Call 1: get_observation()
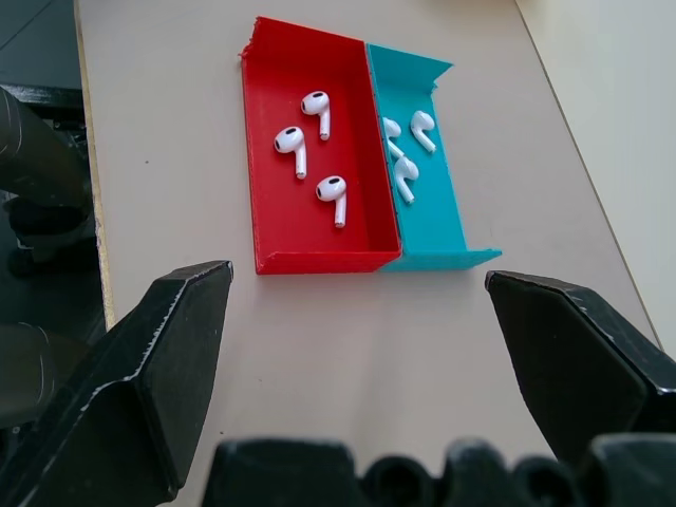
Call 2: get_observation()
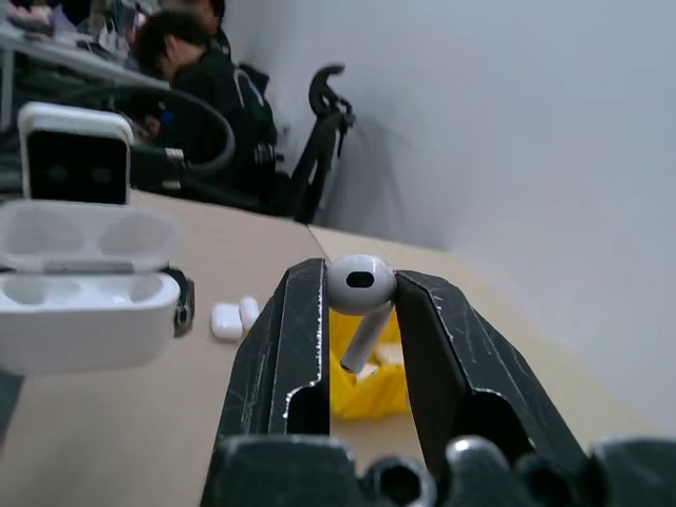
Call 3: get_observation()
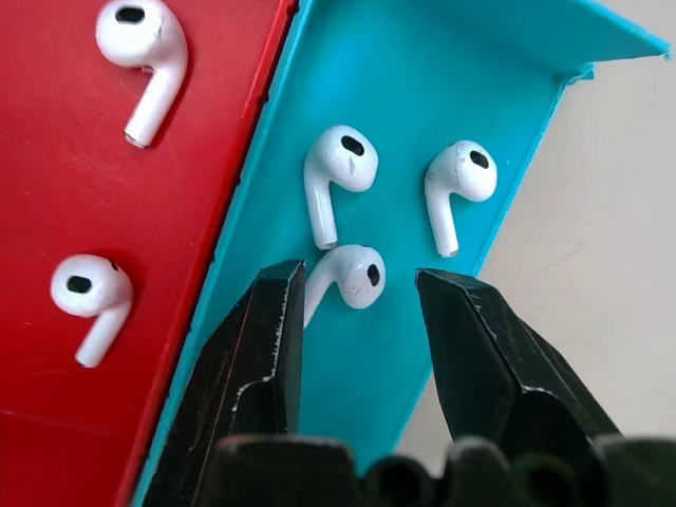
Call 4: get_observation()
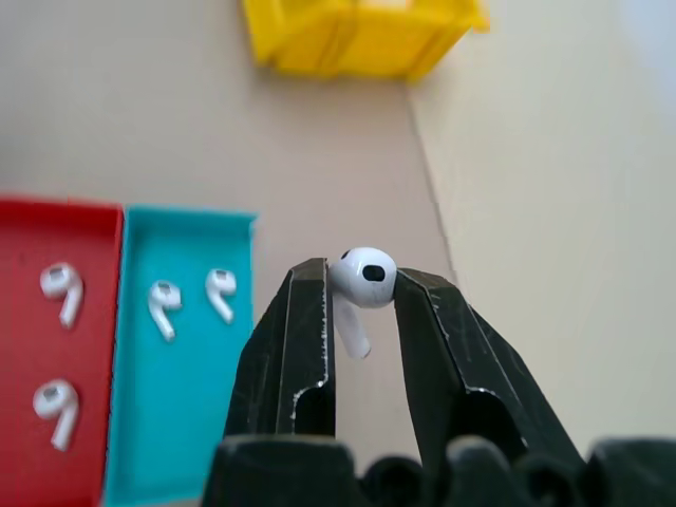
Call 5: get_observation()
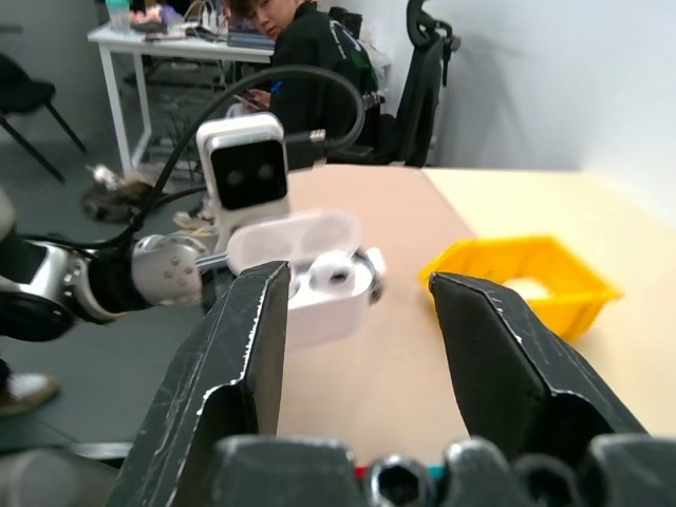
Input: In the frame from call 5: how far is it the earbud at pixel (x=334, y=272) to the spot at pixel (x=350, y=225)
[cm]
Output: 2.1 cm
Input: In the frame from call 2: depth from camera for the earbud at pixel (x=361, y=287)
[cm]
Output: 9.7 cm
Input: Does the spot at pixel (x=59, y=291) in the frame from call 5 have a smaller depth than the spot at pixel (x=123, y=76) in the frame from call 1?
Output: no
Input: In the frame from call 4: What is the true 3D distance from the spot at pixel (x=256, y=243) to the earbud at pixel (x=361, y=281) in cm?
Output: 18.3 cm
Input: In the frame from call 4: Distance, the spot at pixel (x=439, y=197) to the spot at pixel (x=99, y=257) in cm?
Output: 25.3 cm
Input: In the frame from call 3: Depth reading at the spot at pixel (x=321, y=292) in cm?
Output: 11.5 cm
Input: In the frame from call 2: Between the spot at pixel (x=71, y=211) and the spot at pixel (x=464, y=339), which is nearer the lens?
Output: the spot at pixel (x=464, y=339)
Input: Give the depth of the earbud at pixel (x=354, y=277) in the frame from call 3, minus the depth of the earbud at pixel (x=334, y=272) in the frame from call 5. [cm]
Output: -4.1 cm
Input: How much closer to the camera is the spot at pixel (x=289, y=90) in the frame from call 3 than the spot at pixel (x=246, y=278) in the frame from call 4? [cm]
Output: 15.5 cm
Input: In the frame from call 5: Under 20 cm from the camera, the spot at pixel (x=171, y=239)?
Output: no
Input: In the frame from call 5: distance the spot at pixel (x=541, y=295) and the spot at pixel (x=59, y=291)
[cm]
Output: 48.5 cm
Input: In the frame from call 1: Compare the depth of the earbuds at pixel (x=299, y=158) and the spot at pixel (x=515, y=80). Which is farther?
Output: the spot at pixel (x=515, y=80)
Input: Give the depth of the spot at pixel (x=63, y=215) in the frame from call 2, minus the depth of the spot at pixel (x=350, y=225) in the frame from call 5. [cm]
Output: -4.4 cm
